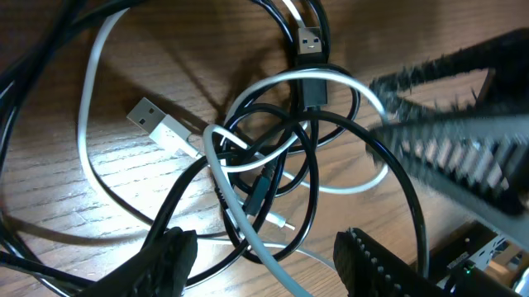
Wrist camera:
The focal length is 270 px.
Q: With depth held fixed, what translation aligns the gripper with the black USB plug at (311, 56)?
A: Shift it 2.5 cm right and 5.3 cm up.
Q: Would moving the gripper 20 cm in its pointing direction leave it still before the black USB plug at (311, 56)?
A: No
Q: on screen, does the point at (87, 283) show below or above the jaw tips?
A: In the image, the point at (87, 283) is below the jaw tips.
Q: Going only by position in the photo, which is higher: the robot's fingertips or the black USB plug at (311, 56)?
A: In the photo, the black USB plug at (311, 56) appears higher than the robot's fingertips.
